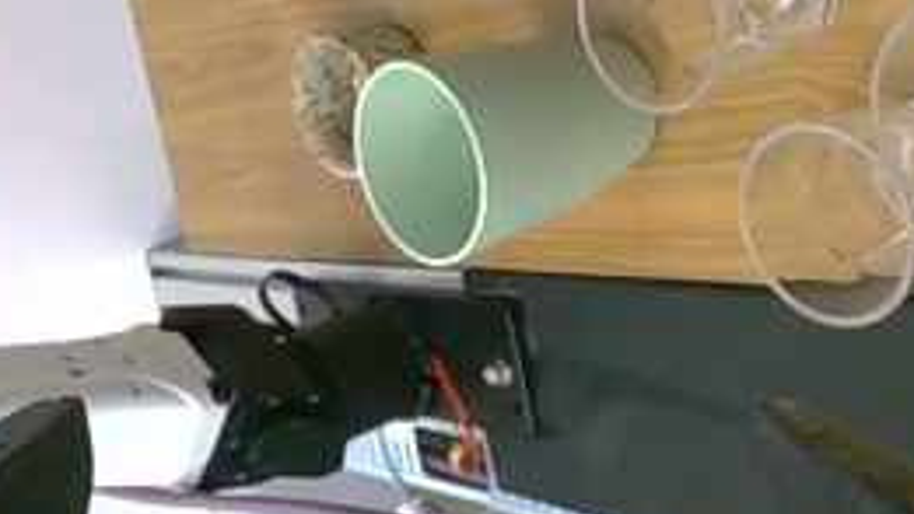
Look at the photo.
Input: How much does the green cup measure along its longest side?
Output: 101 mm
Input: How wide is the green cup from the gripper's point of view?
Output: 70 mm
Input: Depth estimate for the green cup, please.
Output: 480 mm
